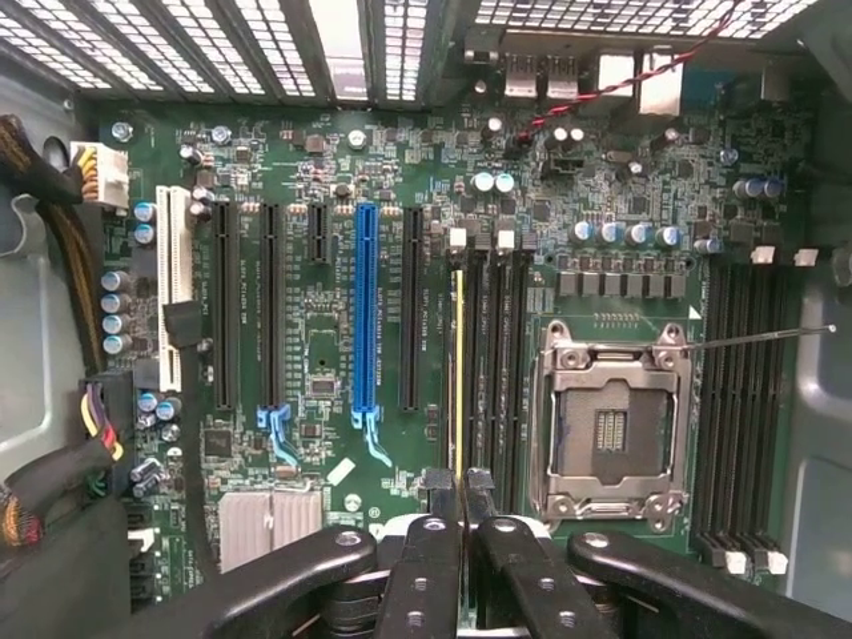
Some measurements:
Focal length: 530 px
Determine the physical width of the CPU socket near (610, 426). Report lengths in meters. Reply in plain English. The breadth of the CPU socket near (610, 426) is about 0.077 meters.
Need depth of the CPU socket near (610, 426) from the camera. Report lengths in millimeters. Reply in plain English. From where the picture was taken, the CPU socket near (610, 426) is about 246 millimeters away.
